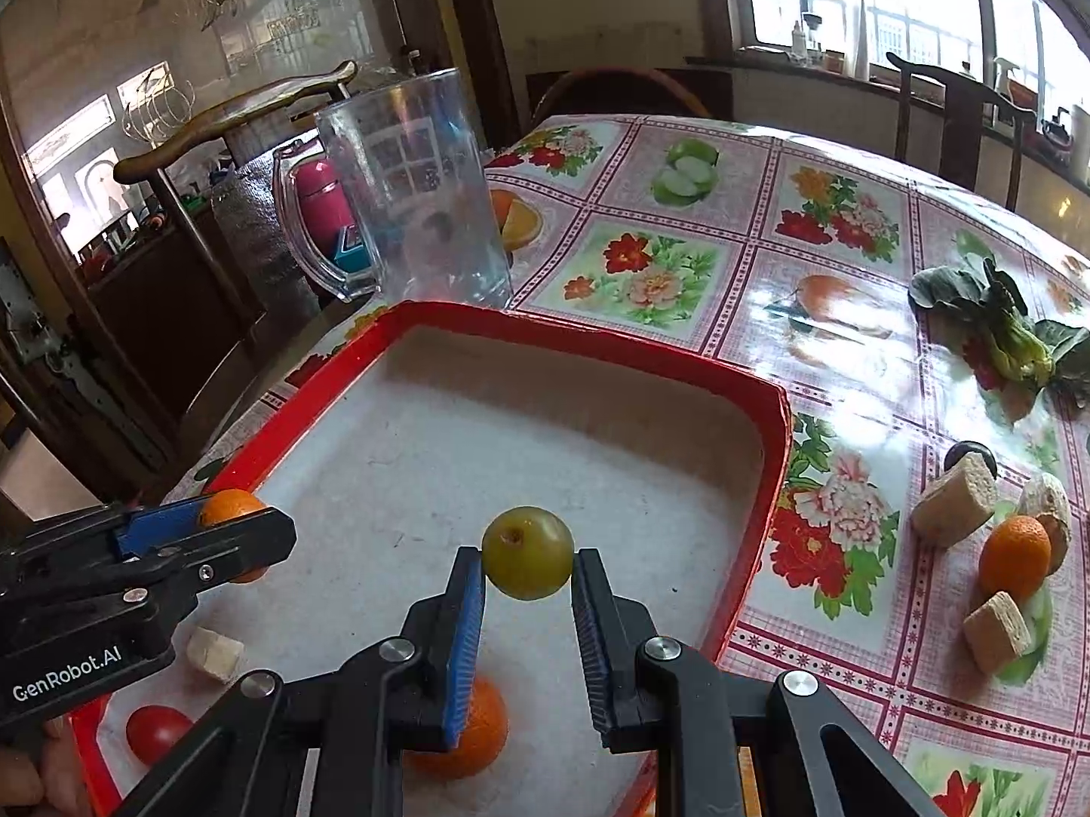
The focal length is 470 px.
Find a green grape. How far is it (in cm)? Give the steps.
Position in the image: (526, 543)
Opposite edges: (527, 507), (527, 600)
Size in pixels = 600 - 507 = 93 px
True size: about 2.4 cm
Distance from the camera = focal length * true size / size in pixels = 470 * 2.4 / 93 = 12.1 cm
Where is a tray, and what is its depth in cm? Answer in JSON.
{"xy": [451, 414], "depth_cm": 21.7}
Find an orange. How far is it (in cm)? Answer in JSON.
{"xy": [484, 734], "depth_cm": 10.6}
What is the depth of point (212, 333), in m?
0.945
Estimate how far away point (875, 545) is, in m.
0.135
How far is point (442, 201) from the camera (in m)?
0.216
